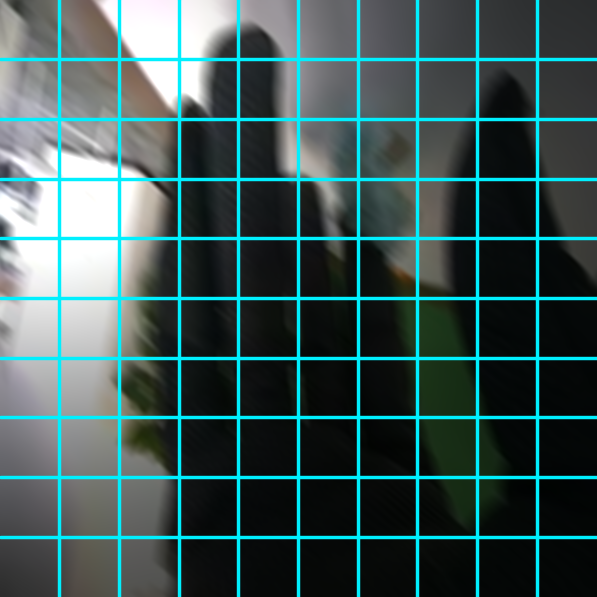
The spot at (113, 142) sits 2.5 m from the camera.
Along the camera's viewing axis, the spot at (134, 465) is 2.9 m out.
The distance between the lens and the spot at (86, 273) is 2.7 m.
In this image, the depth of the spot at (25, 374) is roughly 2.6 m.
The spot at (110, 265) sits 2.7 m from the camera.
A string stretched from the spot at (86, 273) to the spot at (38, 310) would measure 0.5 m.
